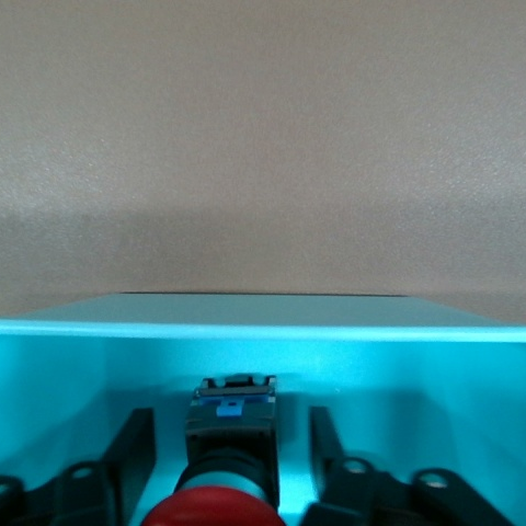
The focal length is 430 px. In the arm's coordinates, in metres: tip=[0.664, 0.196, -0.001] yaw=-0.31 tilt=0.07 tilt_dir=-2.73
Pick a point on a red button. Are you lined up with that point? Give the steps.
Red button: pixel (229, 459)
Spot straight below the gripper: (233, 422)
Offset right in the picture ≈ 0.006 m
Offset up in the picture ≈ 0.020 m (measured parallel to the ground, though from here the point appears below the landing spot)
Picture right, in the arm's axes = (cos(yaw), sin(yaw)) = (cos(-0.31), sin(-0.31)) = (0.952, -0.305)
Picture up, in the arm's axes = (-sin(yaw), cos(yaw)) = (0.305, 0.952)
Move = offset right * picture right + offset up * picture up = 0.006 * (0.952, -0.305) + 0.020 * (0.305, 0.952) = (0.012, 0.017) m
Goal = tip + move = (0.664, 0.196) + (0.012, 0.017) = (0.676, 0.213) m
Distance to move = sqrt(0.012^2 + 0.017^2) = 0.021 m
Lined up (within 0.02 m)? 0.021 >= 0.02, so no
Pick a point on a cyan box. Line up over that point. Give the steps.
Cyan box: pixel (255, 334)
Spot straight below the gripper: (233, 422)
Offset right in the picture ≈ 0.014 m
Offset up in the picture ≈ 0.057 m
Picture right, in the arm's axes = (cos(yaw), sin(yaw)) = (cos(-0.31), sin(-0.31)) = (0.952, -0.305)
Picture up, in the arm's axes = (-sin(yaw), cos(yaw)) = (0.305, 0.952)
Move = offset right * picture right + offset up * picture up = 0.014 * (0.952, -0.305) + 0.057 * (0.305, 0.952) = (0.031, 0.050) m
Goal = tip + move = (0.664, 0.196) + (0.031, 0.050) = (0.695, 0.246) m
Distance to move = sqrt(0.031^2 + 0.050^2) = 0.059 m
Lined up before the move (within 0.02 m)? 0.059 >= 0.02, so no
